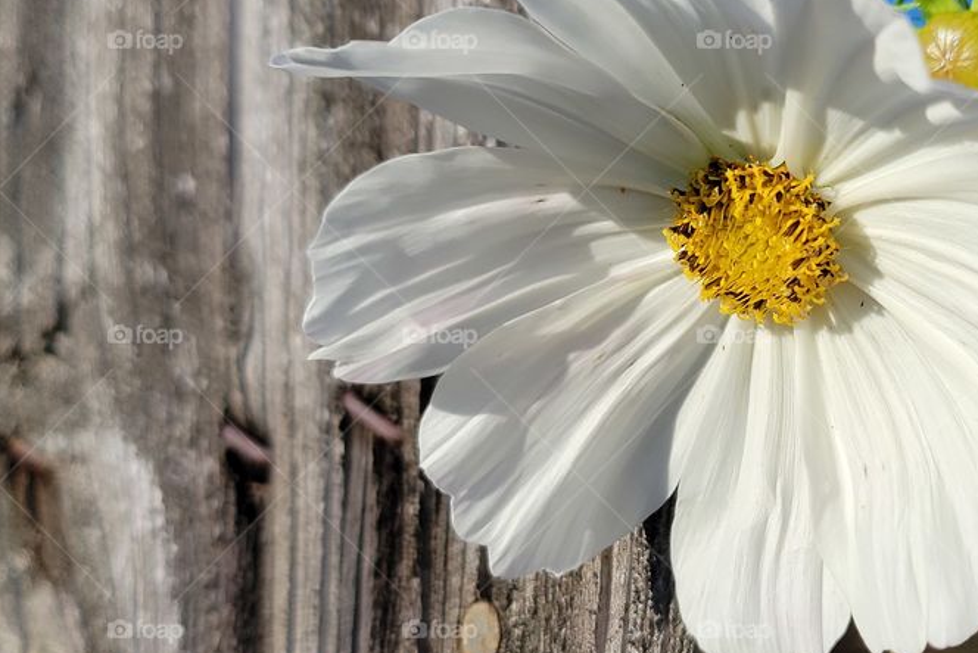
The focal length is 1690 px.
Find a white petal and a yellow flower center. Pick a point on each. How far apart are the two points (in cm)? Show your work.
White petal: at (510, 89), depth ~ 15.4 cm
Yellow flower center: at (756, 241), depth ~ 16.1 cm
Offset in the image plane ~ 2.6 cm
Depth offset = 16.1 - 15.4 = 0.7 cm
Straight-line distance = sqrt(offset in the image plane**2 + depth offset**2) = sqrt(2.6**2 + 0.7**2) = 2.7 cm
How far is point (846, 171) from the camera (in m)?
0.156
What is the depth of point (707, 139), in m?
0.163
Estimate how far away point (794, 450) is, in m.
0.164
